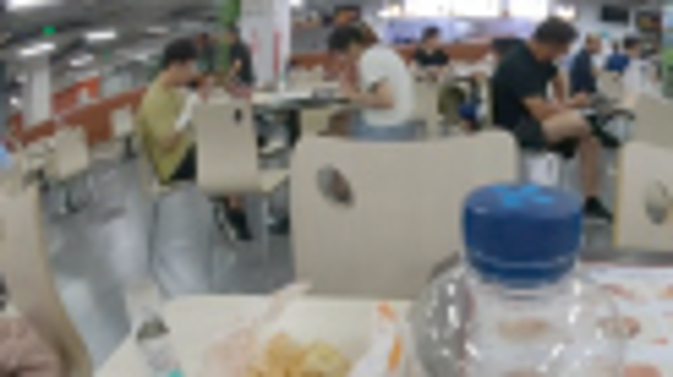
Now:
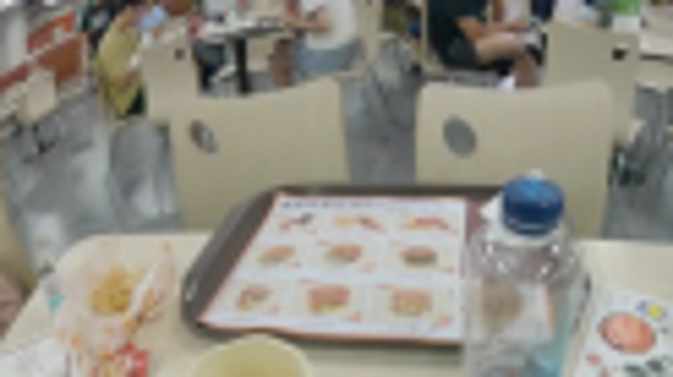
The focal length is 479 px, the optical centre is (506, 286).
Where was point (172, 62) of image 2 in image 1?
[229, 123]
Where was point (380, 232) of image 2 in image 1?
[639, 302]
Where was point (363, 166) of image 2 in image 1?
hidden
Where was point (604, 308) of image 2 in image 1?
out of view
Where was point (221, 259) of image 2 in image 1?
hidden
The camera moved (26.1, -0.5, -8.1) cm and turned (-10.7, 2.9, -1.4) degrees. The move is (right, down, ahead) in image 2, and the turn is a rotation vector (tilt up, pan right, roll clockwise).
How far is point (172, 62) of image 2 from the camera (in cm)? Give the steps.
Same point in image 1: (229, 123)
Lens distortion: too large to triangulate
Depth ≈ 156.4 cm
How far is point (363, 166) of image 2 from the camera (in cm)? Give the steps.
Same point in image 1: hidden, so can't triangulate
Depth ≈ 248.6 cm
